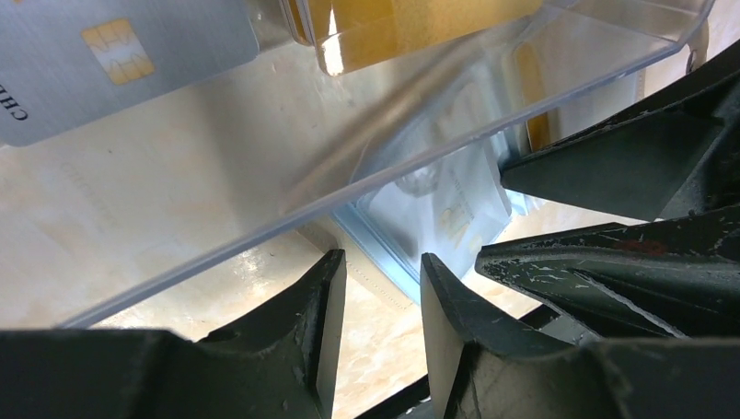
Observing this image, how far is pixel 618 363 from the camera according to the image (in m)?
0.031

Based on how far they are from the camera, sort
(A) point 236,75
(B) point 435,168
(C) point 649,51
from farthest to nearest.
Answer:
(C) point 649,51 → (B) point 435,168 → (A) point 236,75

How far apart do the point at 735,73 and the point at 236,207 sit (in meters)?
0.150

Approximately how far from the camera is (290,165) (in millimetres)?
123

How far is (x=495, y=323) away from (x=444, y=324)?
1.1cm

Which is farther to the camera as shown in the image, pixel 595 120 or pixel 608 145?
pixel 595 120

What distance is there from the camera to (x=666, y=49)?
0.177 metres

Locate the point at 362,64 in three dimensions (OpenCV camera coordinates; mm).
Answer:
(-1, -27, 75)

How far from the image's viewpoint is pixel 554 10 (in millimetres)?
136

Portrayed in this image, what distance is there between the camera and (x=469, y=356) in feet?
0.206

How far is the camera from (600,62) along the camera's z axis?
16.3cm

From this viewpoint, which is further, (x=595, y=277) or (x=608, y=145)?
(x=608, y=145)

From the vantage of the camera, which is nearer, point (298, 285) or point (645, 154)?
point (298, 285)

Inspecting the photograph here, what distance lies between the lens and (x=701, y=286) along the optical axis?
4.03 inches

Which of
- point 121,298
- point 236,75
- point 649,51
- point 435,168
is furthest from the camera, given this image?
point 649,51

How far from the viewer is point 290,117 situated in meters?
0.114

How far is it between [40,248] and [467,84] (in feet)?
0.437

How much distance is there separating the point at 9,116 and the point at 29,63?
0.012m

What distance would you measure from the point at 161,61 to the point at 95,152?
1.18 inches

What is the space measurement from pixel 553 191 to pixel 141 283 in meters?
0.156

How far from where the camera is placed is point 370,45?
73 millimetres

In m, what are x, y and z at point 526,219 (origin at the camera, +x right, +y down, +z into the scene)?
(0.083, 0.005, 0.208)

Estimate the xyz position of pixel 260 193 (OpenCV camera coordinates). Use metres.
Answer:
(-0.034, -0.005, 0.124)
